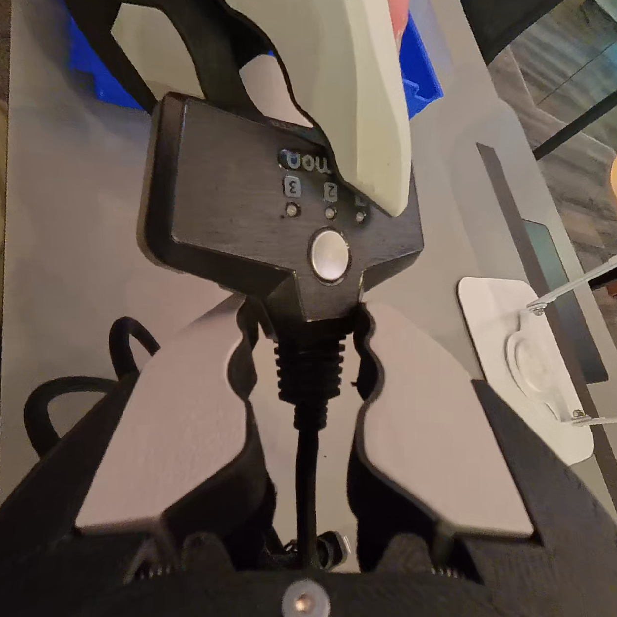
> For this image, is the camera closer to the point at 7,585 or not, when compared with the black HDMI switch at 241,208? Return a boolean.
True
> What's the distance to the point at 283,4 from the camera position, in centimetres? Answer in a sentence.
The distance between the lens and the point at 283,4 is 9.5 cm.
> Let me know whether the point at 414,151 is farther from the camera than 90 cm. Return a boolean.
False
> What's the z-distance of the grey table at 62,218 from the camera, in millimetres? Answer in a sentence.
Seen from the camera, the grey table at 62,218 lies at a depth of 256 mm.
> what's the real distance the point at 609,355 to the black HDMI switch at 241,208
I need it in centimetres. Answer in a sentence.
distance from the point at 609,355 to the black HDMI switch at 241,208 is roughly 68.3 cm
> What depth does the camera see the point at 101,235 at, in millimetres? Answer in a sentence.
Looking through the camera, the point at 101,235 is about 265 mm away.
